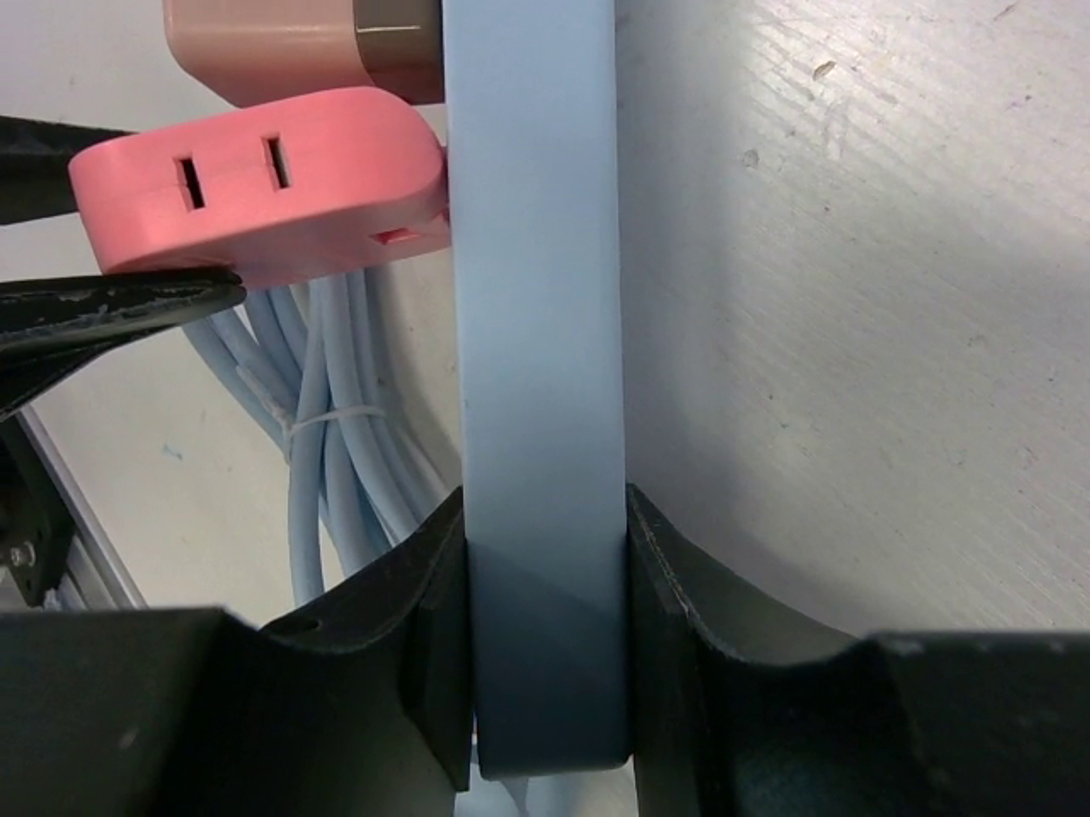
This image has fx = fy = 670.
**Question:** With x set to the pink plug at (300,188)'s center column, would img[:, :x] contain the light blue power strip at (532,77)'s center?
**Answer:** No

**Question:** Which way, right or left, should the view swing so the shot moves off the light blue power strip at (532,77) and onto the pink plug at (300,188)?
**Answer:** Left

